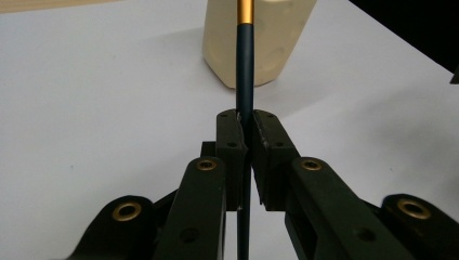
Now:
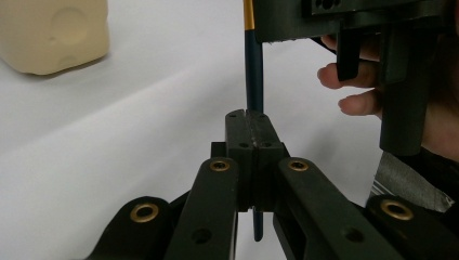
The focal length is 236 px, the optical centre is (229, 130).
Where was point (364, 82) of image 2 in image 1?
out of view
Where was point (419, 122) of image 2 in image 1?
out of view
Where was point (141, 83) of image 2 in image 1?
[300, 103]
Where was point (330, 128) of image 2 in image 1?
out of view
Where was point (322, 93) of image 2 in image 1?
out of view
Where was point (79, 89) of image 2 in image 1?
[260, 103]
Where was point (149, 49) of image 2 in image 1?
[302, 74]
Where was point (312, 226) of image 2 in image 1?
on the gripper
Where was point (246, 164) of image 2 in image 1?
on the gripper
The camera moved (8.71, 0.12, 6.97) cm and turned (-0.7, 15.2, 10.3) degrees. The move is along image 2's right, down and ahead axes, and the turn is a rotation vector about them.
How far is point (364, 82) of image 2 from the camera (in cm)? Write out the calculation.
Match in image 1: out of view, so can't triangulate
Depth by eye ≈ 18.7 cm
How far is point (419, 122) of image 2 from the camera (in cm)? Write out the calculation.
Match in image 1: out of view, so can't triangulate
Depth by eye ≈ 17.3 cm
